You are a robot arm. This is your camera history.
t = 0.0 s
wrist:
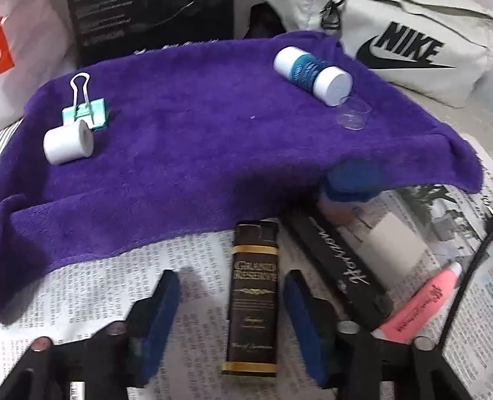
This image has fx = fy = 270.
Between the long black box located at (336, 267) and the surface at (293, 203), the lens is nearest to the long black box located at (336, 267).
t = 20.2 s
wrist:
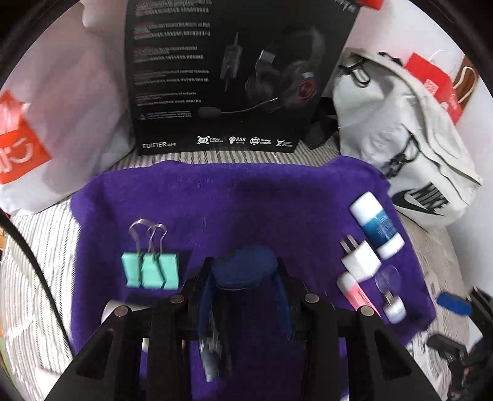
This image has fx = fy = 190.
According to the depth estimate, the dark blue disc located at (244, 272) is 9.8 cm from the camera.
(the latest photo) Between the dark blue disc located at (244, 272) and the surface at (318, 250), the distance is 10.3 cm.
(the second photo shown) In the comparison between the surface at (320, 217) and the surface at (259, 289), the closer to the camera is the surface at (259, 289).
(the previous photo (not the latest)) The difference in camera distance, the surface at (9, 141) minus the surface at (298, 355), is 4.3 cm.
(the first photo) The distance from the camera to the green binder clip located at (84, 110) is 19.2 cm.
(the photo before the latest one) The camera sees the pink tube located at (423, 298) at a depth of 10.7 cm.
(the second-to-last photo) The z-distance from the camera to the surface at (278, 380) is 9.5 cm.
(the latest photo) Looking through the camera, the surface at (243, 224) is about 17.0 cm away.
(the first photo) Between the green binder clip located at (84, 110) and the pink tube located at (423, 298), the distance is 27.6 cm.
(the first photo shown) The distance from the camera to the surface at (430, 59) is 24.9 cm.
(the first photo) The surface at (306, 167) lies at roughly 13.0 cm from the camera.
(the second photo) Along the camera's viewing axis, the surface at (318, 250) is 17.2 cm out.
